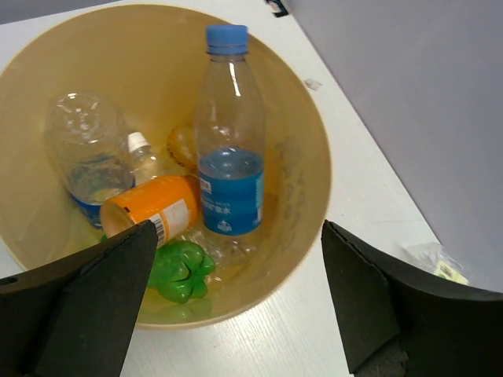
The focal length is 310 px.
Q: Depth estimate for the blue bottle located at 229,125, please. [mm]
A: Maybe 260 millimetres.
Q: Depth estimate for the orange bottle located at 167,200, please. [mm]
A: Maybe 288 millimetres.
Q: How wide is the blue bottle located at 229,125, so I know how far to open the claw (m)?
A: About 0.062 metres, judging by the image.
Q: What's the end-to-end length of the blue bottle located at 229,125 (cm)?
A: Approximately 19.7 centimetres.
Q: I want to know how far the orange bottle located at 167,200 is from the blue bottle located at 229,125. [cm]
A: I get 9.3 centimetres.
